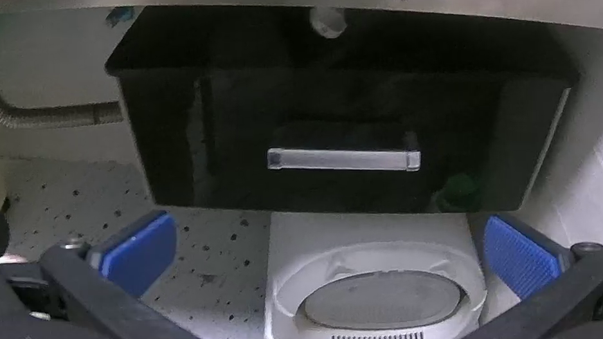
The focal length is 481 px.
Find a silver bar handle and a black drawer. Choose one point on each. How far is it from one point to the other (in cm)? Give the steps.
Silver bar handle: at (343, 158), depth: about 45.6 cm
Black drawer: at (345, 126), depth: about 46.7 cm
Gap in the image plane: about 3.0 cm
Depth gap = 46.7 - 45.6 = 1.1 cm
Distance = sqrt(gap in the image plane^2 + depth gap^2) = sqrt(3.0^2 + 1.1^2) = 3.2 cm
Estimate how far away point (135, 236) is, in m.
0.105
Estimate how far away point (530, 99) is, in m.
0.452
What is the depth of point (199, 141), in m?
0.478
